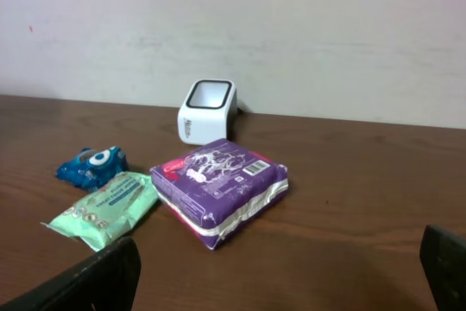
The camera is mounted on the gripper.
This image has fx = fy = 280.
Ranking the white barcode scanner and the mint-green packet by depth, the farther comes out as the white barcode scanner.
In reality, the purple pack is 11.8 cm wide.
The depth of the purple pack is 30.8 cm.
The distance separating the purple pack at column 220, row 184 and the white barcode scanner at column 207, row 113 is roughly 19.6 cm.
